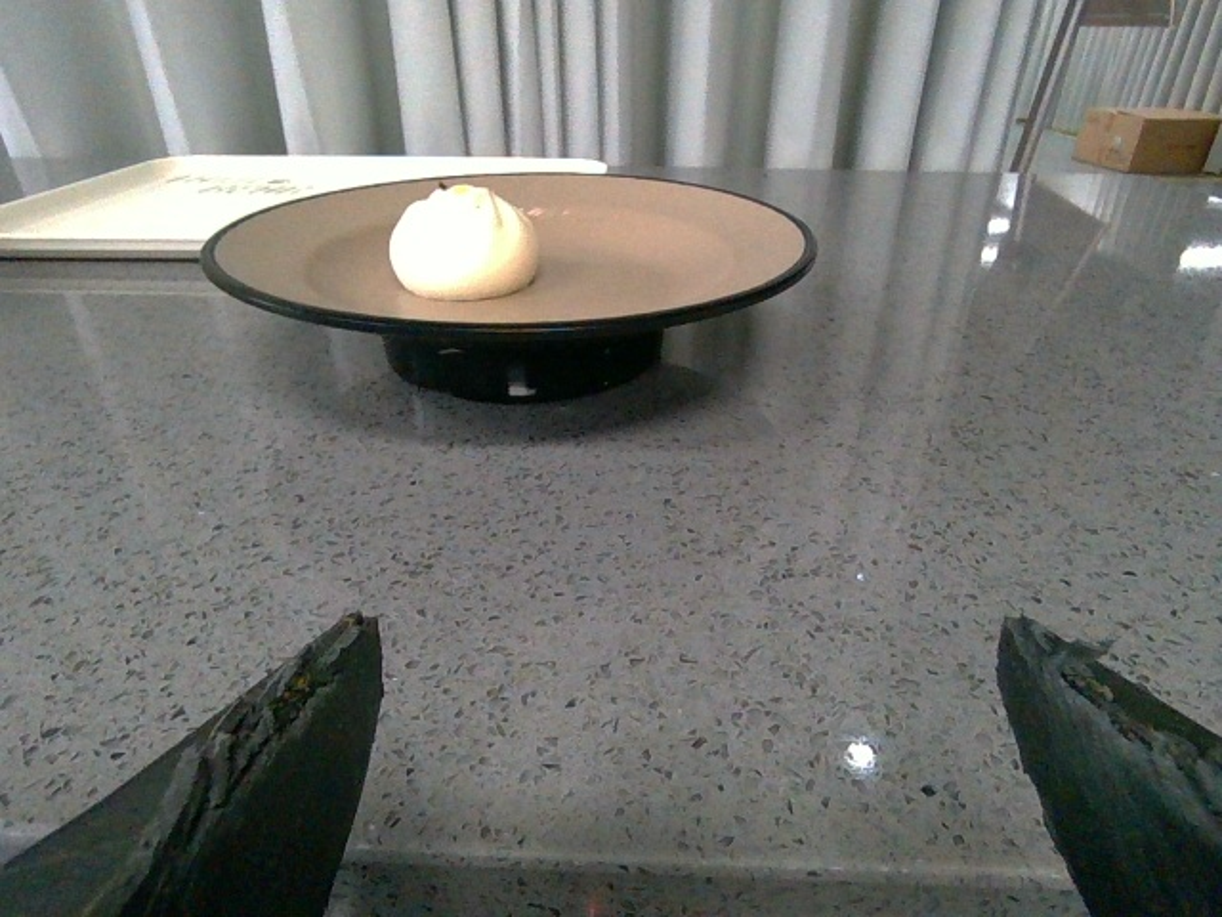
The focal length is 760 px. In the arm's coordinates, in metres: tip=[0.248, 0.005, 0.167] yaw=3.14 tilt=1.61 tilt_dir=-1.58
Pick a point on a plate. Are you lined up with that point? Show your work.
Plate: at (638, 253)
Spot straight below the gripper: (668, 881)
Offset right in the image: about 0.005 m, ignoring height (the point only appears left of the landing spot because of the viewpoint)
Offset up in the image: about 0.273 m
Image right, in the arm's axes = (cos(yaw), sin(yaw)) = (cos(3.14), sin(3.14)) = (-1.000, 0.002)
Image up, in the arm's axes = (-sin(yaw), cos(yaw)) = (-0.002, -1.000)
Move = offset right * image right + offset up * image up = 0.005 * (-1.000, 0.002) + 0.273 * (-0.002, -1.000) = (-0.006, -0.273) m
Goal = tip + move = (0.248, 0.005) + (-0.006, -0.273) = (0.242, -0.268) m
Length of the move = sqrt((-0.006)^2 + (-0.273)^2) = 0.273 m
Lined up (within 0.02 m)? 0.273 >= 0.02, so no
